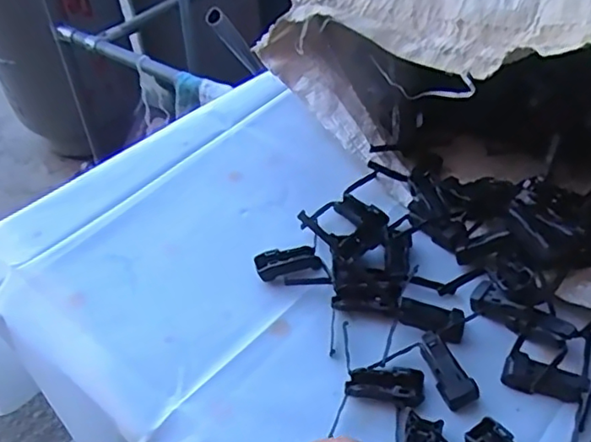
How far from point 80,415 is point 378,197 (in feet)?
0.911

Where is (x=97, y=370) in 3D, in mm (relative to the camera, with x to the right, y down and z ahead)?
(-130, 98, 380)

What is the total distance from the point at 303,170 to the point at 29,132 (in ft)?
3.458

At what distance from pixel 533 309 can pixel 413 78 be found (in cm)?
22.3

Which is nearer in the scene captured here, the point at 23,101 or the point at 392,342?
the point at 392,342

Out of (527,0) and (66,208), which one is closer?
(527,0)

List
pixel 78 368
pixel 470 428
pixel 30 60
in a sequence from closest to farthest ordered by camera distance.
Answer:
pixel 470 428, pixel 78 368, pixel 30 60

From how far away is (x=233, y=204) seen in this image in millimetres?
496

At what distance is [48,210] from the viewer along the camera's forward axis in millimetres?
497

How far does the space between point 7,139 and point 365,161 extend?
1.187 m

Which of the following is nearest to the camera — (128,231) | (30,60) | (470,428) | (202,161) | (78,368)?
(470,428)

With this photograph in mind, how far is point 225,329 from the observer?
0.406m

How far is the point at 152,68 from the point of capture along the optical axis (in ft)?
3.160

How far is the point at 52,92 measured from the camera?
125.1 centimetres

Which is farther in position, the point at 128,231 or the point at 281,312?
the point at 128,231

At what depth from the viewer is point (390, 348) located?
1.245 feet

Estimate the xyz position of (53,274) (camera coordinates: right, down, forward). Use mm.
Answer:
(-186, 41, 448)

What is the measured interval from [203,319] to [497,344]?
0.202 m

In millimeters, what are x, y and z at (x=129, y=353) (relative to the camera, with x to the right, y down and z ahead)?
(-112, 90, 391)

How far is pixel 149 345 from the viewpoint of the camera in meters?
0.397

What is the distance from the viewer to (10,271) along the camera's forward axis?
17.73 inches

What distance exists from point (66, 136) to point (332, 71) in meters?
0.977

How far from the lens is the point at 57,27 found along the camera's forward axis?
3.421 ft
